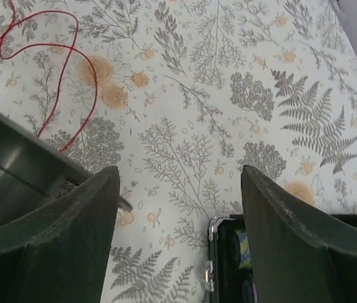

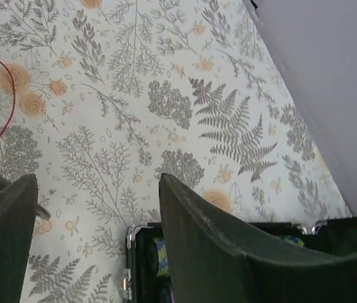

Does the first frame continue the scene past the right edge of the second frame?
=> no
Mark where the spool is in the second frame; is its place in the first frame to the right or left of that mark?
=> right
